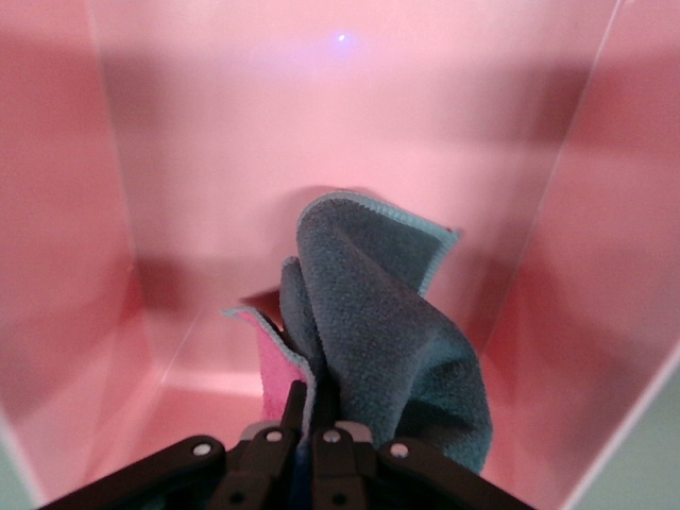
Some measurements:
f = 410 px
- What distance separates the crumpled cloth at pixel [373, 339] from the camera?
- roughly 14.4 cm
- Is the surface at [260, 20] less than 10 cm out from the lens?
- no
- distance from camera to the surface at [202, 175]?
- roughly 20.7 cm
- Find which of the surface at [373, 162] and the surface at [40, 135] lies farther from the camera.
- the surface at [373, 162]
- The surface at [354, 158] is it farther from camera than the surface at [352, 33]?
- yes
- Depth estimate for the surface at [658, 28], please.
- roughly 15.0 cm
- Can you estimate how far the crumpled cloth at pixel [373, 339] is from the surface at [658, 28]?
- roughly 15.4 cm
